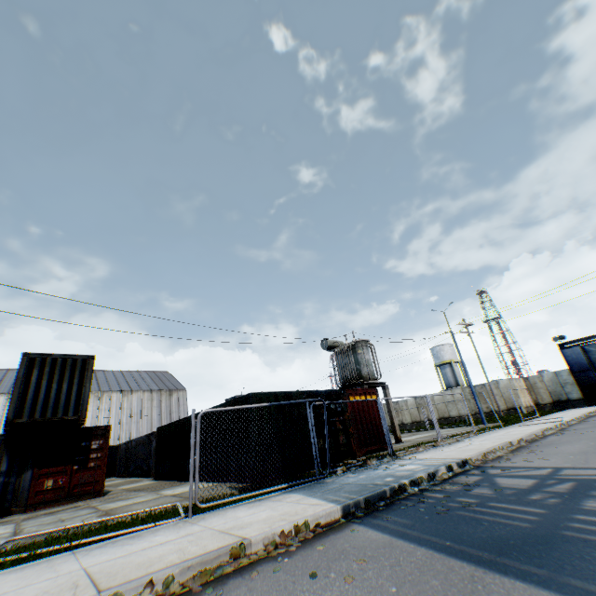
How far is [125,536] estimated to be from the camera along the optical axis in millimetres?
5648

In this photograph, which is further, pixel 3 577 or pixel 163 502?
pixel 163 502

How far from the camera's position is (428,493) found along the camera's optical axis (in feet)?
20.8

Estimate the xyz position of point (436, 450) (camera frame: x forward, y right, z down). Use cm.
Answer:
(1188, 551, 607)

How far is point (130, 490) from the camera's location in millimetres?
14344

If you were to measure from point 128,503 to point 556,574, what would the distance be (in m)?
11.7

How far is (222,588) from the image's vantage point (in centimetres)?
348

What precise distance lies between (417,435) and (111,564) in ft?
78.1

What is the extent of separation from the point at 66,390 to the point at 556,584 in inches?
637

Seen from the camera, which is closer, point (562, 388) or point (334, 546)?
point (334, 546)

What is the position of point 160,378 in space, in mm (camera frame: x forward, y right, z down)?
(57062, -26302, 15425)

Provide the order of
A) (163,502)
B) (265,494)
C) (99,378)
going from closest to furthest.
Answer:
(265,494) → (163,502) → (99,378)

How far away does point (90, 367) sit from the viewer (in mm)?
13836

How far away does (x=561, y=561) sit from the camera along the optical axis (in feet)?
9.76

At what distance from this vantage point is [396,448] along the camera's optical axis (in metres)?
15.2

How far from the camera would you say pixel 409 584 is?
297cm

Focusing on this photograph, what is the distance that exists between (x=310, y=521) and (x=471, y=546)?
2.54 metres

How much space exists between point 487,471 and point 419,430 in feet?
85.0

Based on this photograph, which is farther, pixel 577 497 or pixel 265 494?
pixel 265 494

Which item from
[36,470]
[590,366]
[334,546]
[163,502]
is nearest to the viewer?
[334,546]

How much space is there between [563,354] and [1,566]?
133ft

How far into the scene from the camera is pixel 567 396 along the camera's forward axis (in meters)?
29.3

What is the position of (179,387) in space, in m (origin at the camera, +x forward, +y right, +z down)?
(53.19, -21.19, 16.04)
